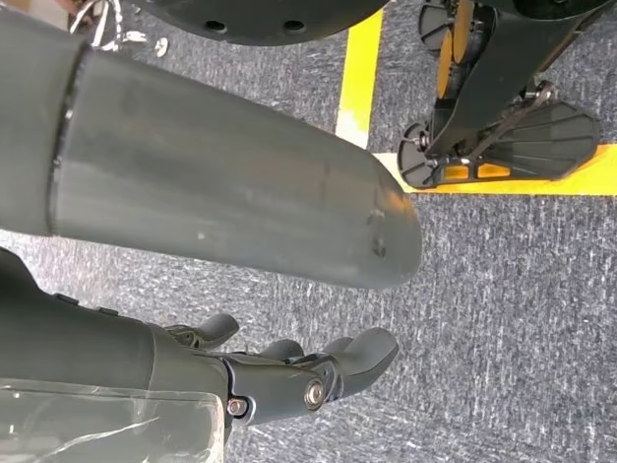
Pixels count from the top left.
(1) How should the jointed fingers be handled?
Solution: Gently, without forcing the joints
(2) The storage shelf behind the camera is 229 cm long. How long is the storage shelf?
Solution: The storage shelf is 229 cm long.
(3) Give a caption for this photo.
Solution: Dark robot limbs and a mechanical hand are seen above a grey floor marked with yellow lines.
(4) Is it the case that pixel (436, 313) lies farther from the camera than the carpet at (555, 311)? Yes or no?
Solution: Yes
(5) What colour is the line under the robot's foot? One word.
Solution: Yellow
